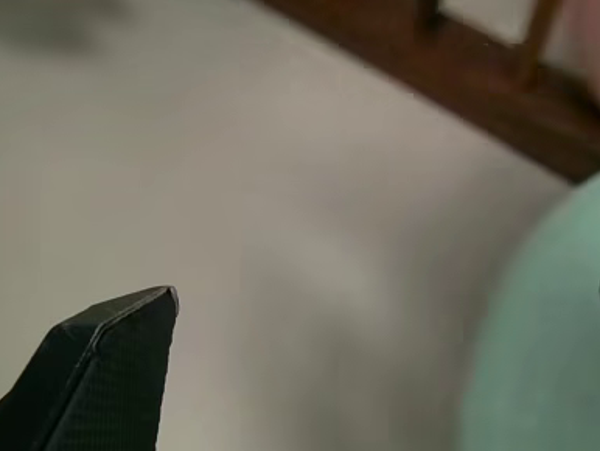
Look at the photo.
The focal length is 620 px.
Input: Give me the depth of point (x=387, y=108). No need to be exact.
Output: 9 in, roughly.
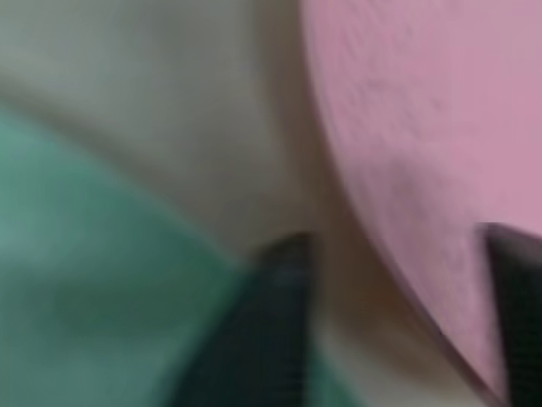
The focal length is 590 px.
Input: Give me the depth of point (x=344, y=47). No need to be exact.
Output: 5 in, roughly.
